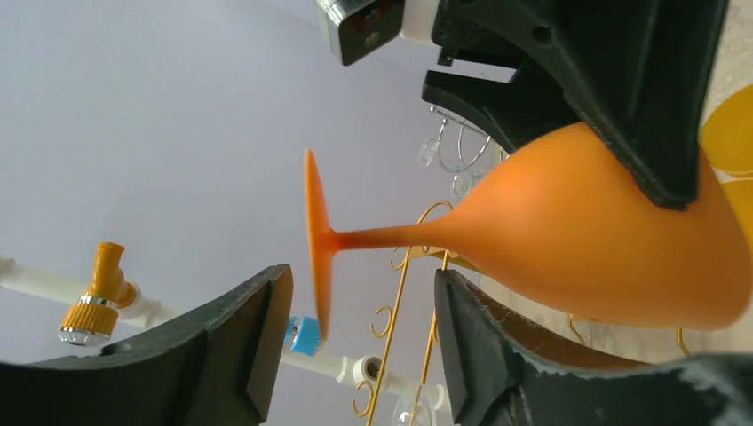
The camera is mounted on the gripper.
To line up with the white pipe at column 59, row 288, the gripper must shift left.
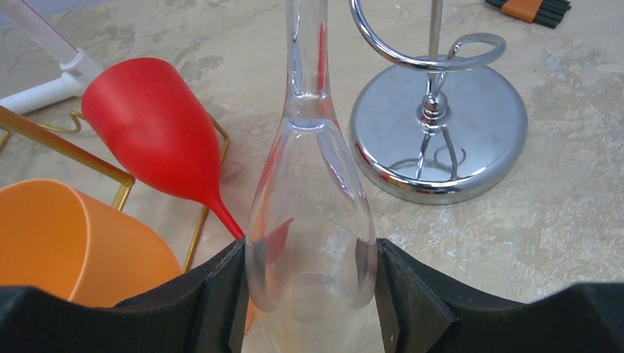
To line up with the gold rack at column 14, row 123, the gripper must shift left.
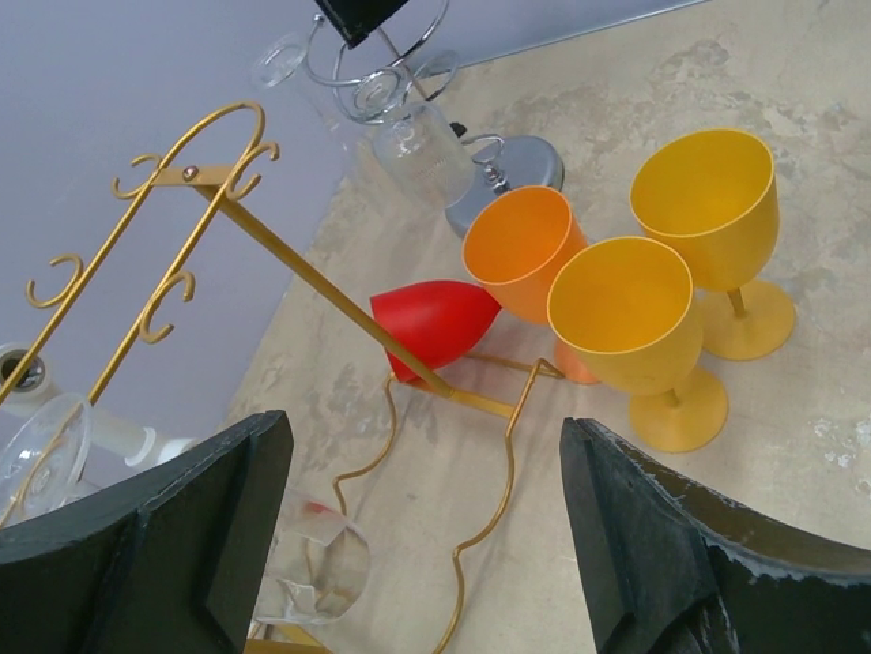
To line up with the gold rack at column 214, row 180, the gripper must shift left.
